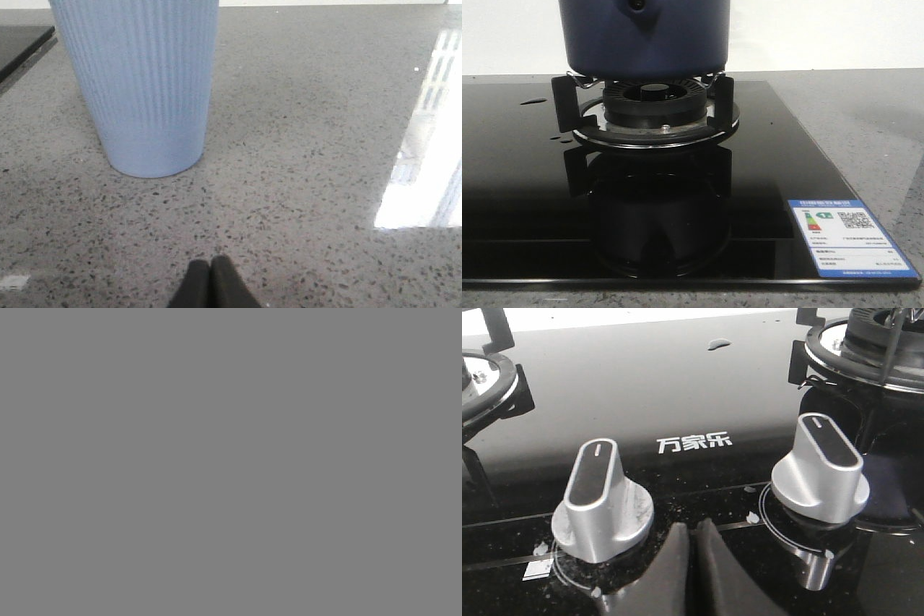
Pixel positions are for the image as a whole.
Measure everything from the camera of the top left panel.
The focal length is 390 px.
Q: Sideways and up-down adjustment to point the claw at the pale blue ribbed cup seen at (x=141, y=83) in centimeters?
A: Move 3.0 cm to the left and 5.1 cm up.
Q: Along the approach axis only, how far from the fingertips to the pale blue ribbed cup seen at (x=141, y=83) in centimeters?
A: Estimated 7.4 cm.
